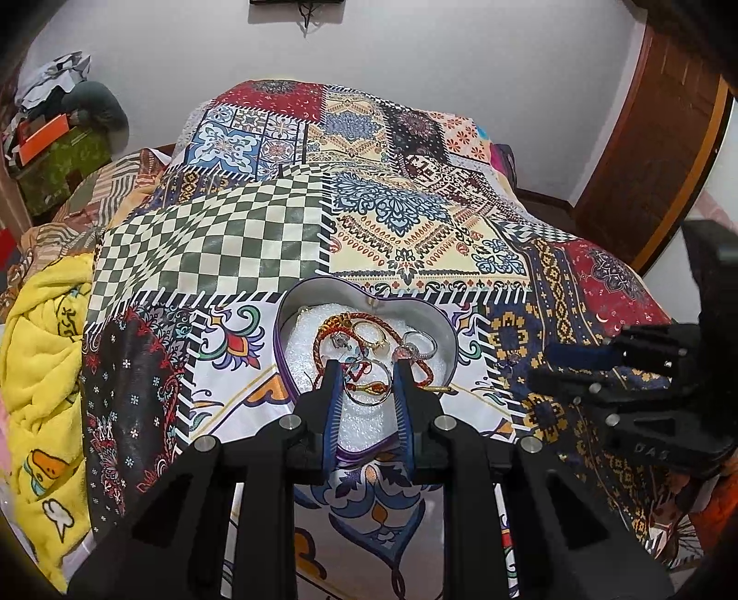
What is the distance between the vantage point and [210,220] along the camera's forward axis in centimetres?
19.2

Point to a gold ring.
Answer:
[374,342]

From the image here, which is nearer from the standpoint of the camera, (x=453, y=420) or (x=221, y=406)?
(x=453, y=420)

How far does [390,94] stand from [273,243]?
1.326 metres

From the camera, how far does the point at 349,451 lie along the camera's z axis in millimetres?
105

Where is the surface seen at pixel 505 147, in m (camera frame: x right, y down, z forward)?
(0.758, -0.844, 1.304)

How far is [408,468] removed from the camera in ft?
0.229

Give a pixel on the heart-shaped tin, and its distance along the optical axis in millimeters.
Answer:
(443,323), 163 millimeters

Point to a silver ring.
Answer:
[422,349]

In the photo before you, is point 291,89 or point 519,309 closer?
point 519,309

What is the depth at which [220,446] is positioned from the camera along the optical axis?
6.7 centimetres

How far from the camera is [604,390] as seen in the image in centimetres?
11.4

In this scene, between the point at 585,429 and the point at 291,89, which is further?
the point at 291,89

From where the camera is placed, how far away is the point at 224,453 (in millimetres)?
66

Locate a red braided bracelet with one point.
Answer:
[323, 335]

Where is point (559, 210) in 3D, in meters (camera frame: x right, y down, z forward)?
(1.466, -0.677, 1.771)

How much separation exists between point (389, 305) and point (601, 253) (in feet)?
1.019

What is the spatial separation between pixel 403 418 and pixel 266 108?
0.599 meters

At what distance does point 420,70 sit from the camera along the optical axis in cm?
102.2

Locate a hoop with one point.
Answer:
(369, 388)

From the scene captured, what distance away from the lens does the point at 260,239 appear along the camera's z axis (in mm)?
194

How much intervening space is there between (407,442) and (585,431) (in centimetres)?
17.6
